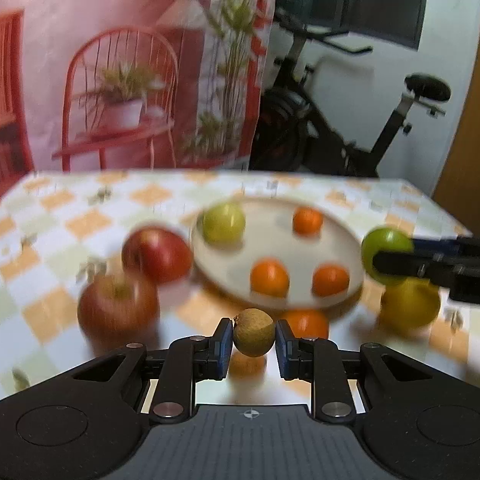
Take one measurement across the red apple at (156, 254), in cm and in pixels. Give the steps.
Real size ≈ 6.4 cm
Opposite edges: (126, 240), (190, 270)
Apparent size = sqrt((190 - 126)^2 + (270 - 240)^2) = 71 px
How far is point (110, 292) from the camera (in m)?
0.18
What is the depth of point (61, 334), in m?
0.21
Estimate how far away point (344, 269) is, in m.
0.27
